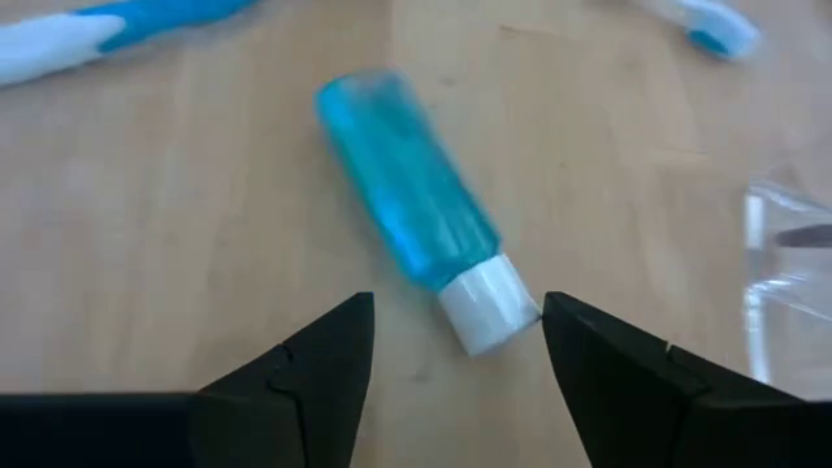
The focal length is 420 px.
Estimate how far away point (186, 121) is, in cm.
13.3
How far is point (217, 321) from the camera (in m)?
0.110
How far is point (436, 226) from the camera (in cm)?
11.1
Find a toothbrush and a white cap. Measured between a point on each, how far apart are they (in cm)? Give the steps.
Toothbrush: pixel (50, 43), depth ≈ 12.3 cm
White cap: pixel (486, 300), depth ≈ 10.7 cm
Difference across the image ≈ 14.6 cm
Depth difference = 12.3 − 10.7 = 1.6 cm
Straight-line distance = √(difference across the image² + depth difference²) = √(14.6² + 1.6²) = 14.7 cm
